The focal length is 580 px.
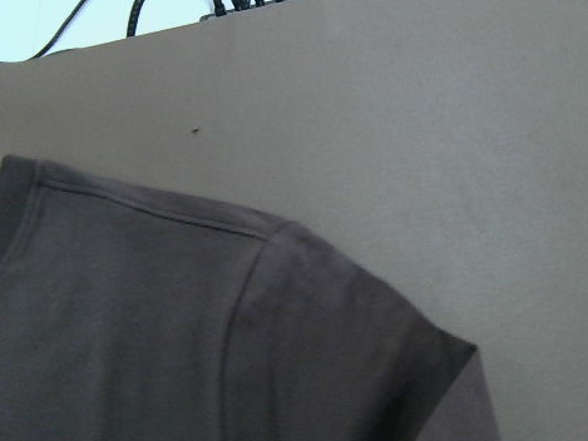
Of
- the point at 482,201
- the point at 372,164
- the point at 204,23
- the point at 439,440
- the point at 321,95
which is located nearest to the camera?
the point at 439,440

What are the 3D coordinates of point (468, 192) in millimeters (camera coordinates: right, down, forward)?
(78, -13, 255)

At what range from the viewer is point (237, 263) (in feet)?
0.850

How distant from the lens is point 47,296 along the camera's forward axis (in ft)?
0.895

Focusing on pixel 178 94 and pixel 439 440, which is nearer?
pixel 439 440

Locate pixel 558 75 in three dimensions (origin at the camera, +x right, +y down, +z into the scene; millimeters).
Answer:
(128, -70, 275)

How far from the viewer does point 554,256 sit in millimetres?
232

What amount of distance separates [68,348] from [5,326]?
0.035 m

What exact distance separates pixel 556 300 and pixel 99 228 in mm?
208

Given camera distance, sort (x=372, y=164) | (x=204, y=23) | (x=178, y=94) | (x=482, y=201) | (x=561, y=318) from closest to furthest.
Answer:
(x=561, y=318) < (x=482, y=201) < (x=372, y=164) < (x=178, y=94) < (x=204, y=23)

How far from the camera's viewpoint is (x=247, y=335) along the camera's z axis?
24.2 centimetres

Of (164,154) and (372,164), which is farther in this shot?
(164,154)

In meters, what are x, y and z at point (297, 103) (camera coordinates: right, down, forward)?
(0.002, -0.060, 0.299)

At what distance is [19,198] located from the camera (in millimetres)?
302

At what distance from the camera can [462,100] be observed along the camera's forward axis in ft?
0.915

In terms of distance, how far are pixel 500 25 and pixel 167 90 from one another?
0.590 feet

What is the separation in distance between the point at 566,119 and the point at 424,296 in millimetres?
110

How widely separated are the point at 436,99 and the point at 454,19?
5.5 centimetres

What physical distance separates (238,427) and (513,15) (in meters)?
0.243

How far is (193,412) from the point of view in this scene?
0.761 ft

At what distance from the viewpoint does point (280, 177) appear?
0.279 metres

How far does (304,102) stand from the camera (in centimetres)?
29.9

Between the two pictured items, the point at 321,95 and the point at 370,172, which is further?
the point at 321,95
